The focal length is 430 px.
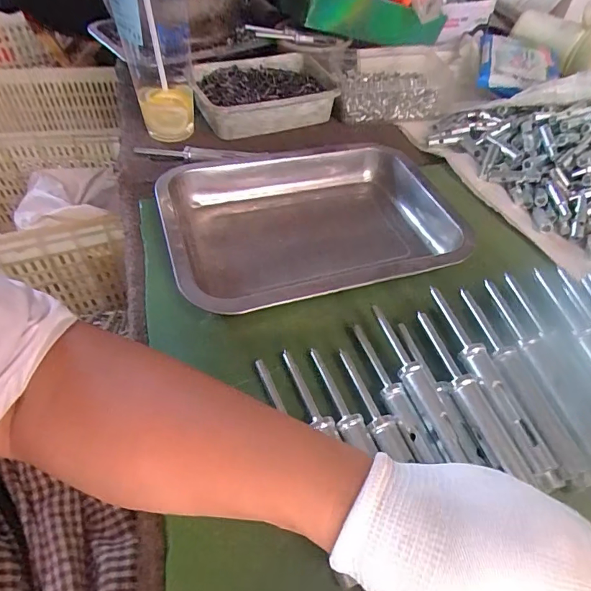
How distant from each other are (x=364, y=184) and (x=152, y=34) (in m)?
0.28

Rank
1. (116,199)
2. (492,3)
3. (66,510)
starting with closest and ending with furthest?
(66,510) → (492,3) → (116,199)

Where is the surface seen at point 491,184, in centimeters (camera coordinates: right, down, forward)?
(21.8, -12.3, 47.9)

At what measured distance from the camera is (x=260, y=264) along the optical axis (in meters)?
0.39

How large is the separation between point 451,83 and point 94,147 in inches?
35.55

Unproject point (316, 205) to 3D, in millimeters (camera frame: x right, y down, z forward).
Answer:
(22, -94, 453)

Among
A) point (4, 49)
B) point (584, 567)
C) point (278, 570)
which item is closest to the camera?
point (584, 567)

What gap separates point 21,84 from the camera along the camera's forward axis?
1402 millimetres

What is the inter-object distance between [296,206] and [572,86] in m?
0.35

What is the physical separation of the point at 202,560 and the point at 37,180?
107.2cm

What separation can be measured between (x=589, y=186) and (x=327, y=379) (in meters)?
0.37

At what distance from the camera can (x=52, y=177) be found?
1064 millimetres

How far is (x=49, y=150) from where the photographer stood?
1128 mm

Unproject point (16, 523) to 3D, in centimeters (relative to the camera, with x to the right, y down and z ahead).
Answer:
(-23.2, 18.9, 35.8)

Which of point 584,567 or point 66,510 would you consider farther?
point 66,510

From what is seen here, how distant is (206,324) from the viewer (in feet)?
1.10

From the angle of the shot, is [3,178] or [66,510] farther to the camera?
[3,178]

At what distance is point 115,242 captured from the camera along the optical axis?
92.2 cm

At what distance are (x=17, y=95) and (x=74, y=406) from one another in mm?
1581

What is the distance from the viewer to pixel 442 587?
0.521 feet

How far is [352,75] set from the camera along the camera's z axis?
2.005 feet

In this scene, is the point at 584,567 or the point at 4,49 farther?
the point at 4,49

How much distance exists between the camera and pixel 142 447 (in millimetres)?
216
